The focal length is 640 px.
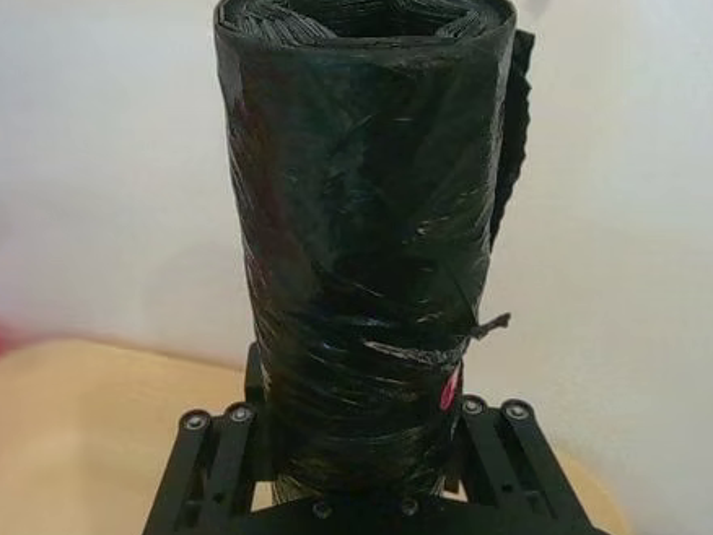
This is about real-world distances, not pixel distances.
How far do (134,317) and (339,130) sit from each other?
306mm

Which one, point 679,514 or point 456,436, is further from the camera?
point 679,514

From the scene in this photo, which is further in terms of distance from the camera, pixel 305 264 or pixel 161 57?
pixel 161 57

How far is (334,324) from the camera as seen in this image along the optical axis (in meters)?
0.10

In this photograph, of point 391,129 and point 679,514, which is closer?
point 391,129

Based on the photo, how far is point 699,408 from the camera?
13.13 inches

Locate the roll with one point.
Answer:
[365,204]

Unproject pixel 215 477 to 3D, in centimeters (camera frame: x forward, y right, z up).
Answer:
(13.2, -2.9, -4.3)

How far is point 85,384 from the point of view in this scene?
365mm

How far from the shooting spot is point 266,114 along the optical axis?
0.282 feet

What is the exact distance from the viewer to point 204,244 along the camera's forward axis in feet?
1.04

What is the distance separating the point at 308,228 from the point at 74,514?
334 mm

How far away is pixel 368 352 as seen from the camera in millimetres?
106

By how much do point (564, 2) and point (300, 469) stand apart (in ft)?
0.57

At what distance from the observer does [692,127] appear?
0.24 metres

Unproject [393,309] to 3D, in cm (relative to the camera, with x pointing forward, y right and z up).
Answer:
(10.1, 0.6, -0.6)

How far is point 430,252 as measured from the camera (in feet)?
0.32
